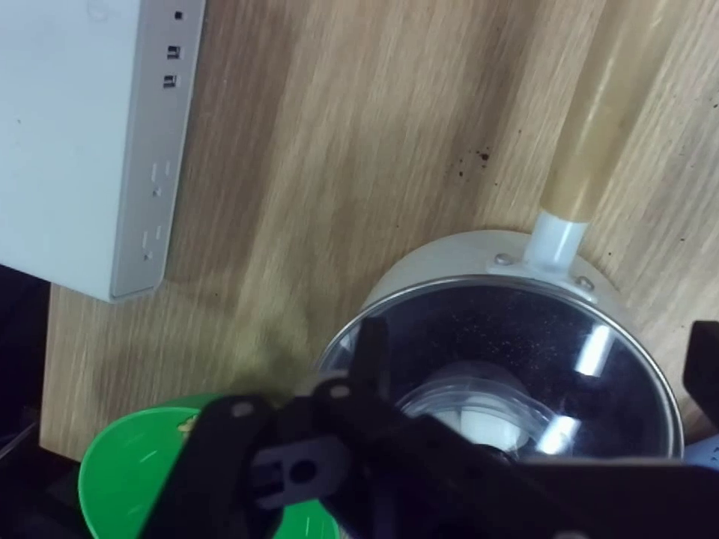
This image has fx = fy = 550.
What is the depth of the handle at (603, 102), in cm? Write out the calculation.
True size ≈ 2.4 cm
Edges: (575, 92), (638, 115)
Size in the image = √((638 − 575)² + (115 − 92)²) = 67 px
Distance from the camera = focal length × true size ÷ size in the image = 550 × 2.4 ÷ 67 = 19.7 cm
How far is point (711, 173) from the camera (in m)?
0.271
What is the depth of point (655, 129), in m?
0.267
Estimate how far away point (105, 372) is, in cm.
36.1
